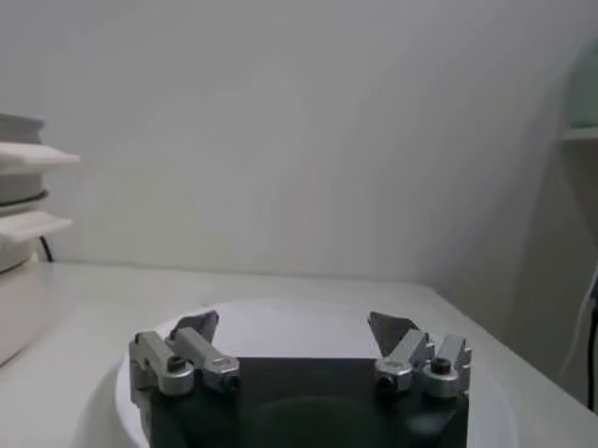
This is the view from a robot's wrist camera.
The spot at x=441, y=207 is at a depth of 71 centimetres.
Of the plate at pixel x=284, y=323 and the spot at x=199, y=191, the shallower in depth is the plate at pixel x=284, y=323.
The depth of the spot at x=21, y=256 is 36 centimetres.
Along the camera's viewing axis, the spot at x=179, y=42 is 60 centimetres out.
